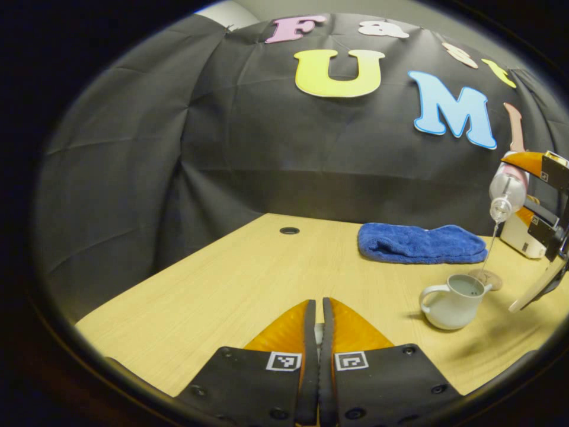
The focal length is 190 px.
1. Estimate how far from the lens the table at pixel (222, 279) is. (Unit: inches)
About 12.7 in
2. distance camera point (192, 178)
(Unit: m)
About 0.752 m
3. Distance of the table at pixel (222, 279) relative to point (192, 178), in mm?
About 599 mm
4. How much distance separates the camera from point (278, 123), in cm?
About 59.6 cm
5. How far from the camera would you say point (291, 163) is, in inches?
About 24.3 in
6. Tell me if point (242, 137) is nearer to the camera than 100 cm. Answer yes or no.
Yes
